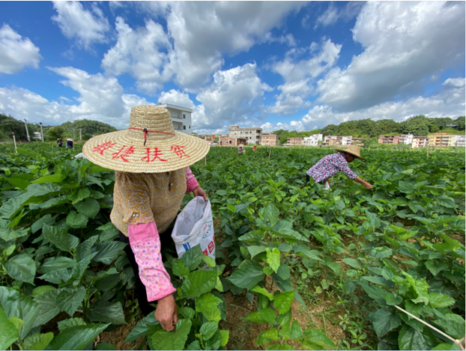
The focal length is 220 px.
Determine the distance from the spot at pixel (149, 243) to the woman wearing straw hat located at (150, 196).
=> 20.7cm
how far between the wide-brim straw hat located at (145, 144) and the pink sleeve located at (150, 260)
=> 46.0cm
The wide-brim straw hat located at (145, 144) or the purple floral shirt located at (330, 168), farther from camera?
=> The purple floral shirt
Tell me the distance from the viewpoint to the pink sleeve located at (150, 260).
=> 85.8cm
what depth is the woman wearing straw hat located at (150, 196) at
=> 98.1cm
